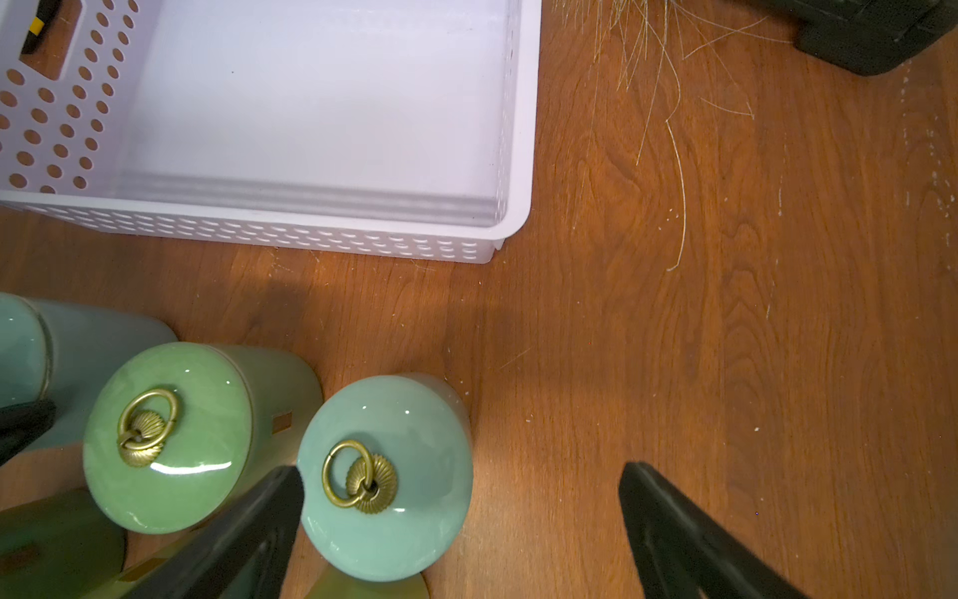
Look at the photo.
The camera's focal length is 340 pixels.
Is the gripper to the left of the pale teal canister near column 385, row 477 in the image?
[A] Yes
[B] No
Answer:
B
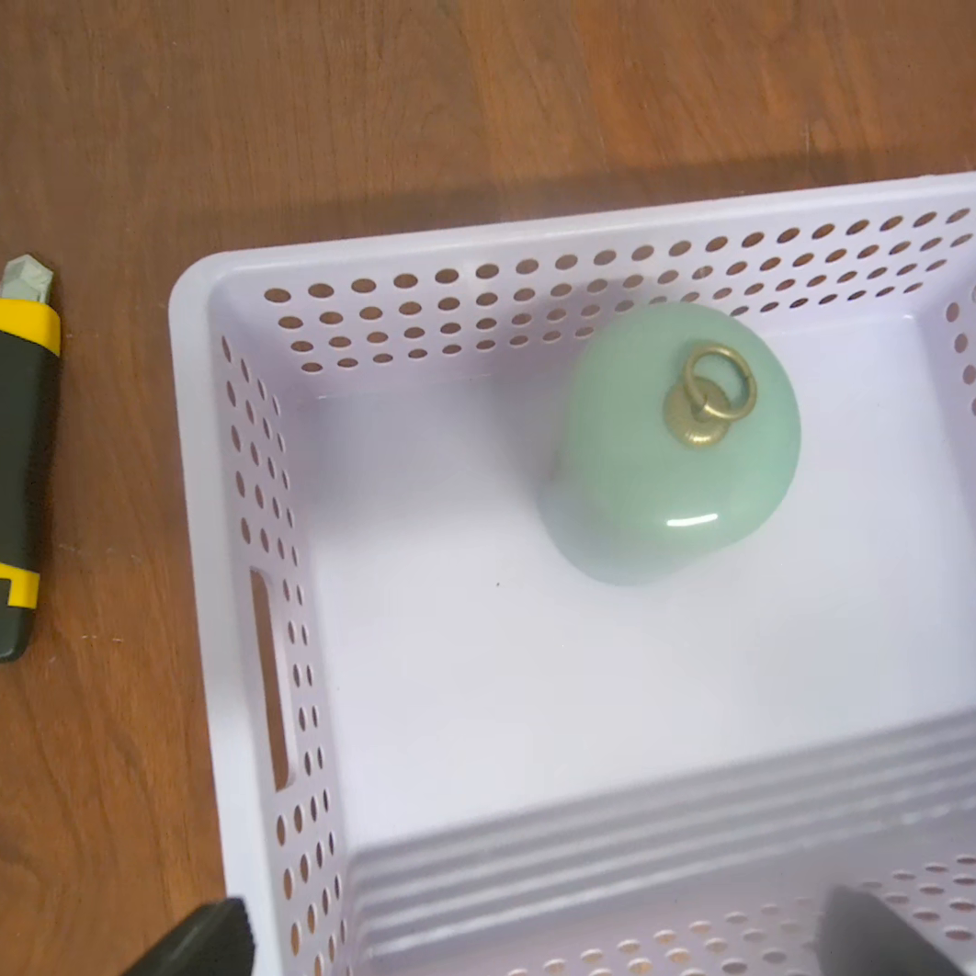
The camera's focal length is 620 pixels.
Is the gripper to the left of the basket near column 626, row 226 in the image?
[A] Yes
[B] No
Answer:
A
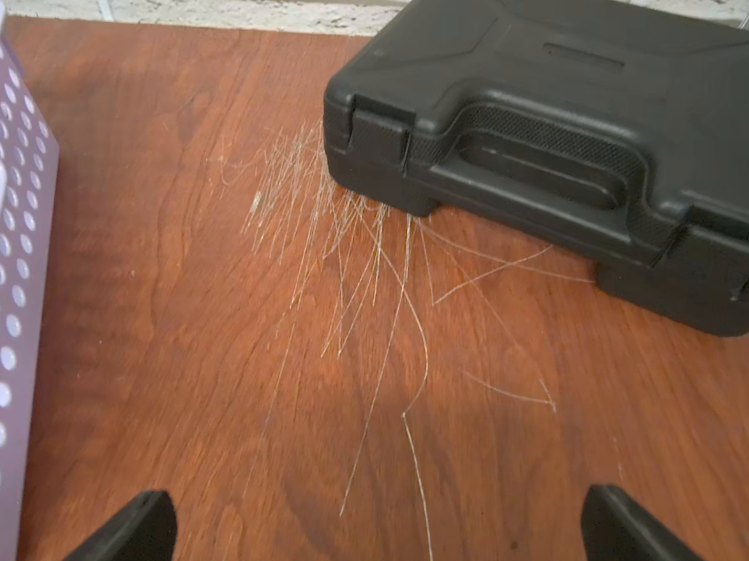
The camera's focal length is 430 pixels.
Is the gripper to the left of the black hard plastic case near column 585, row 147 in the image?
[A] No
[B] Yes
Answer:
B
